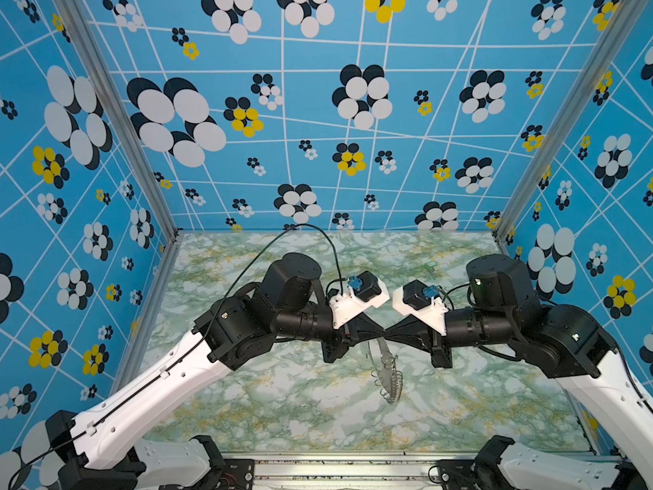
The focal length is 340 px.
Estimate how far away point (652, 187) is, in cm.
70.4
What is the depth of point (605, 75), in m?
0.813
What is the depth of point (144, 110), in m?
0.921
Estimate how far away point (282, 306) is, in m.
0.459
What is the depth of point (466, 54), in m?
0.823
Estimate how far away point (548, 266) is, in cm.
101.9
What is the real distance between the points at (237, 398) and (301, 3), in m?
0.929
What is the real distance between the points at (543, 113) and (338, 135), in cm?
54.8
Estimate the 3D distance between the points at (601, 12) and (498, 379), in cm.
87.4
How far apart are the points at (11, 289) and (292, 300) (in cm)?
54.3
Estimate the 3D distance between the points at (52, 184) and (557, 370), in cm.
94.0
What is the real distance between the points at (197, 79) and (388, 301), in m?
0.759
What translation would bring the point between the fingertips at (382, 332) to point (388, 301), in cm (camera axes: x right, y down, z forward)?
-0.7, -6.0, -8.5
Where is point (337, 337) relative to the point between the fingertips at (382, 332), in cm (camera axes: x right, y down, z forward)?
-7.9, -0.7, -7.3
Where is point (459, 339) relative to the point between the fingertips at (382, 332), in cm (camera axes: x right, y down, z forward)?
9.8, -0.4, -7.2
